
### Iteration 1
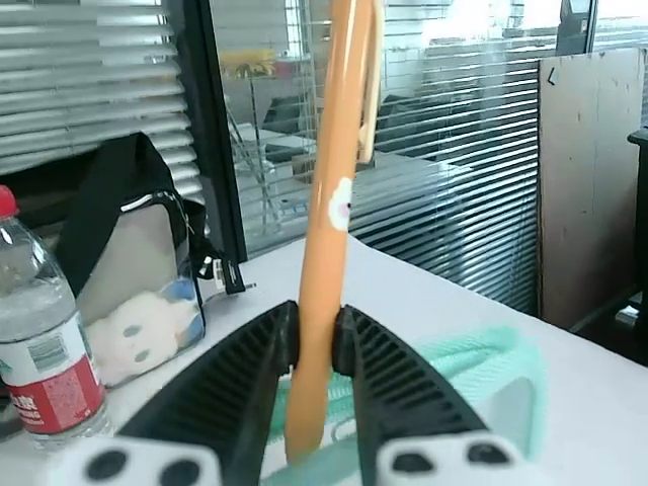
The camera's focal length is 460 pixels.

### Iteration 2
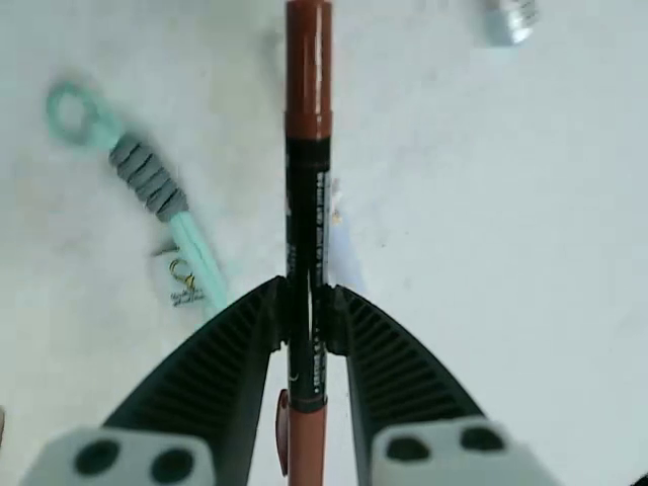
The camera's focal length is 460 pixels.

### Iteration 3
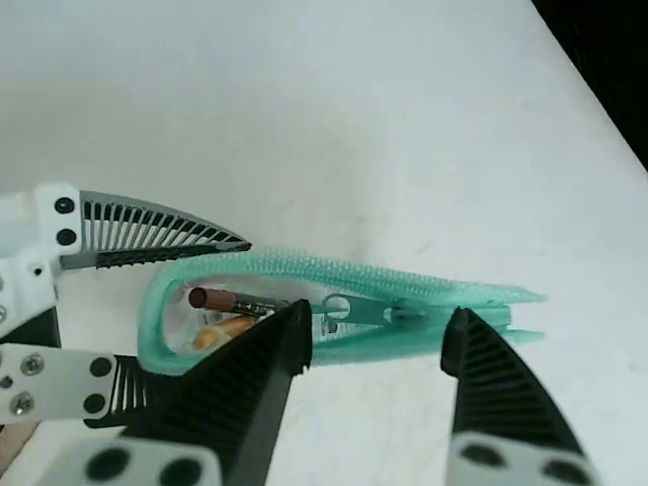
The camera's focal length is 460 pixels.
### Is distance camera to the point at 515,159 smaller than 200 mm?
no

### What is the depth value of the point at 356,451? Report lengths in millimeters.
315

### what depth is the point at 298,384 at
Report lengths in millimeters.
315

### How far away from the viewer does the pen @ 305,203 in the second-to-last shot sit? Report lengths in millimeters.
121

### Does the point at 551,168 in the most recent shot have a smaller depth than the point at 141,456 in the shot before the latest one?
no

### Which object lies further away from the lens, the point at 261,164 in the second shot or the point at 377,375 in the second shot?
point at 261,164 in the second shot

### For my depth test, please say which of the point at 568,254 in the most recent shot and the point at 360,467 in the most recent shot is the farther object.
point at 568,254 in the most recent shot

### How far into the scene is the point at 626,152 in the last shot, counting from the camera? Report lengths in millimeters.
402

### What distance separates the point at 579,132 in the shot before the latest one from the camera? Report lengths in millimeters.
243

